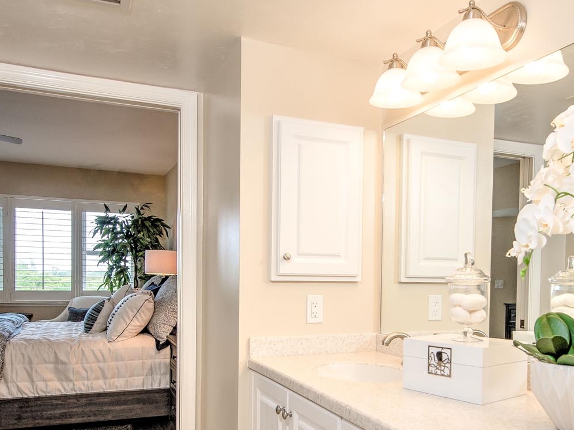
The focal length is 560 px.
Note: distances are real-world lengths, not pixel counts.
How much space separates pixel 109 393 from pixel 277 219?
2.82 metres

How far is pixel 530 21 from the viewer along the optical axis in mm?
1733

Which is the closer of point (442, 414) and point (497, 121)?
point (442, 414)

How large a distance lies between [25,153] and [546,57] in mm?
5993

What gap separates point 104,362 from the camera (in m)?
4.36

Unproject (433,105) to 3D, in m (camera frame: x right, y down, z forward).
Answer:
(0.58, -0.42, 2.23)

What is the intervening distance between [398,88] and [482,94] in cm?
30

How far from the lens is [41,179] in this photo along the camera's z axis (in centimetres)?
708

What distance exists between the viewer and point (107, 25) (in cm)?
228

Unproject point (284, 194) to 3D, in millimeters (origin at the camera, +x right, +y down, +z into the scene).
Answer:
(4, -66, 2263)

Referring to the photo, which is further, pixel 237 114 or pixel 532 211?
pixel 237 114

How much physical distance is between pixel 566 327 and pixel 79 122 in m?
4.76

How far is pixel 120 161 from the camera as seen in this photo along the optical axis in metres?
6.67

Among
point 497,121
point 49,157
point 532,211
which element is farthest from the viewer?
point 49,157

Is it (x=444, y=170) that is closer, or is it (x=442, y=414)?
(x=442, y=414)

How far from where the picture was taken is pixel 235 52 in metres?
2.38

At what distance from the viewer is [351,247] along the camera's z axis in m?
2.37

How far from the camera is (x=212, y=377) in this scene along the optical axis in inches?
102

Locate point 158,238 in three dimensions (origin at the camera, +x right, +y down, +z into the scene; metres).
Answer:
(-1.44, 0.31, 6.72)

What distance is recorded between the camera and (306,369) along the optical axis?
1920 millimetres

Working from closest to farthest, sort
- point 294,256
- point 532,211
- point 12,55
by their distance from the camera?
point 532,211 → point 294,256 → point 12,55

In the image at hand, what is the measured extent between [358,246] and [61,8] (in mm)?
1385

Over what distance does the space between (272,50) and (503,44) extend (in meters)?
0.93
